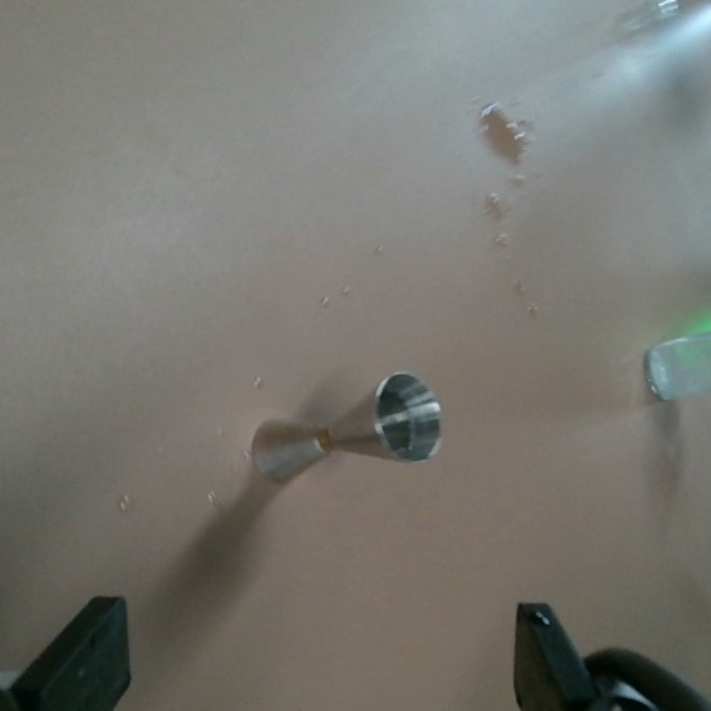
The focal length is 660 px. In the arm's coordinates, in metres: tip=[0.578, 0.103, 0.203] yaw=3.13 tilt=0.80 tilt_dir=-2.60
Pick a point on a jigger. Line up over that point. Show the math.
Jigger: pixel (395, 426)
Spot straight below the gripper: (58, 618)
Gap right in the picture ~ 0.126 m
Gap up in the picture ~ 0.092 m
Picture right, in the arm's axes = (cos(yaw), sin(yaw)) = (cos(3.13), sin(3.13)) = (-1.000, 0.012)
Picture up, in the arm's axes = (-sin(yaw), cos(yaw)) = (-0.012, -1.000)
Move = gap right * picture right + gap up * picture up = 0.126 * (-1.000, 0.012) + 0.092 * (-0.012, -1.000) = (-0.127, -0.090) m
Goal = tip + move = (0.578, 0.103) + (-0.127, -0.090) = (0.451, 0.013) m
Distance to move = sqrt((-0.127)**2 + (-0.090)**2) = 0.156 m
Already lined up (within 0.02 m)? 0.156 >= 0.02, so no
